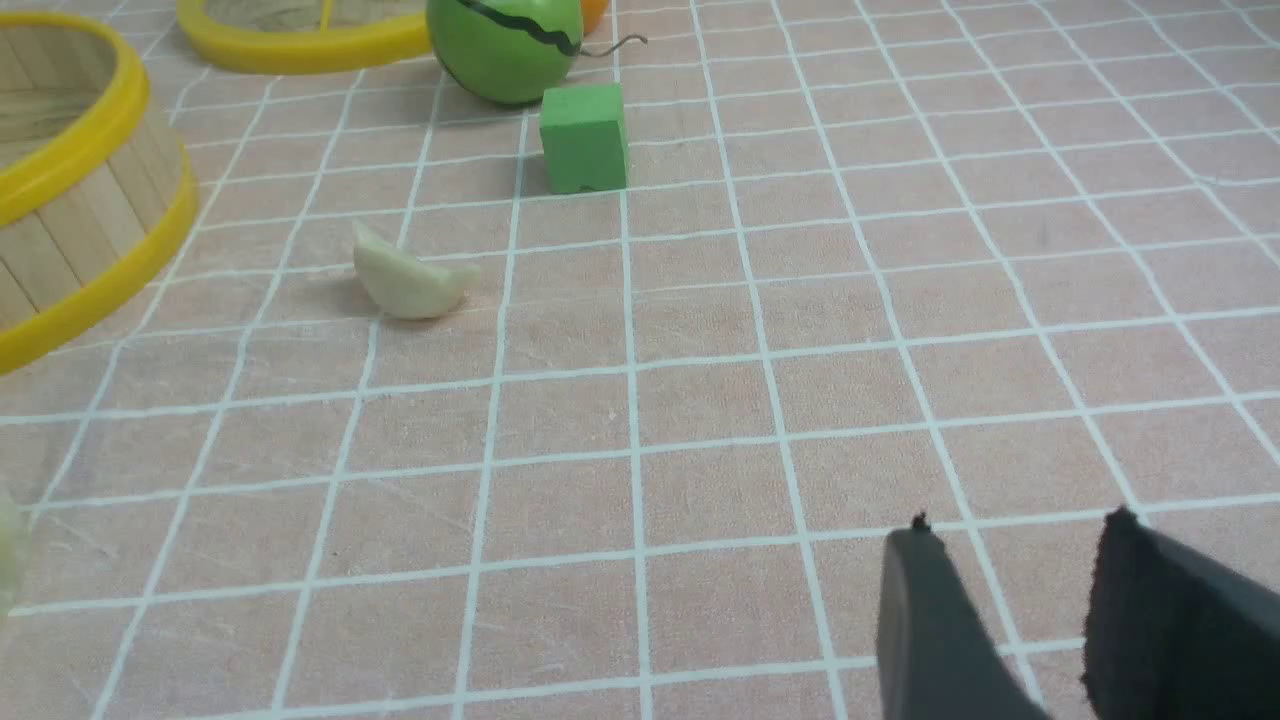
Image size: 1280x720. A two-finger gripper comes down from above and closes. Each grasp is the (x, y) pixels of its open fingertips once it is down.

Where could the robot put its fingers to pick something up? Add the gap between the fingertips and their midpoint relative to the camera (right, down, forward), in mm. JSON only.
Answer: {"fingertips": [[390, 347], [421, 237]], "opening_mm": 69, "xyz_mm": [-99, -35, 358]}

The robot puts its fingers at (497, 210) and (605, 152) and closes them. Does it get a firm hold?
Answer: No

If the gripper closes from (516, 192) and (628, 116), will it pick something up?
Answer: Yes

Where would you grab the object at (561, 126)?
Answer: [[528, 161], [649, 152]]

